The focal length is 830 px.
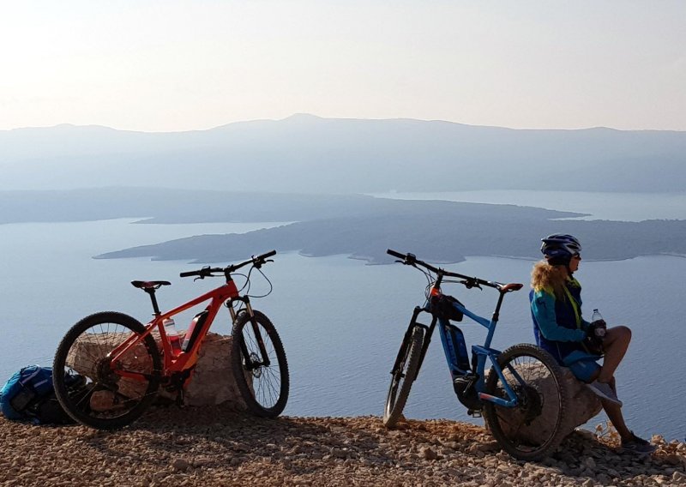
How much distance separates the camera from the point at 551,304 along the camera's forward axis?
5891 millimetres

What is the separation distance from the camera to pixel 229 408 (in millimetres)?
7137

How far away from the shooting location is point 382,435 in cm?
659

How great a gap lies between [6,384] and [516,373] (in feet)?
14.3

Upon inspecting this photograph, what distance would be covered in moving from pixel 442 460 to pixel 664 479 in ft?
4.80

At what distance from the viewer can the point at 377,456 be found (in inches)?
235

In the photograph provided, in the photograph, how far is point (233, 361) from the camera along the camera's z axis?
683cm

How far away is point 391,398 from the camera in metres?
7.08

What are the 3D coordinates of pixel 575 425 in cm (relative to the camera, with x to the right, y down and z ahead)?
(168, 132, 602)

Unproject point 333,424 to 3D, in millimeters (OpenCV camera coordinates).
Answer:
(-75, 1514, 6945)

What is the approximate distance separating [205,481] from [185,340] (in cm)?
170

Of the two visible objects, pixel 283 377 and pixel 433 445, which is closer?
pixel 433 445

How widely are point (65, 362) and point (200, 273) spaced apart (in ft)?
4.09

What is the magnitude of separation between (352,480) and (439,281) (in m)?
1.80

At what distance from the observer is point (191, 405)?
709 centimetres

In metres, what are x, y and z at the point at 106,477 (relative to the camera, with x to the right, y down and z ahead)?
(-1.57, 1.55, 5.52)

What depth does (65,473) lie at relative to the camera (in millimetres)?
5555

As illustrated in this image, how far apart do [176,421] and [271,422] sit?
783 mm

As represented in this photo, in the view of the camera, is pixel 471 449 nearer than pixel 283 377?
Yes

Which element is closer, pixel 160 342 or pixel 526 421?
pixel 526 421

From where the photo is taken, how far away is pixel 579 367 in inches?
236
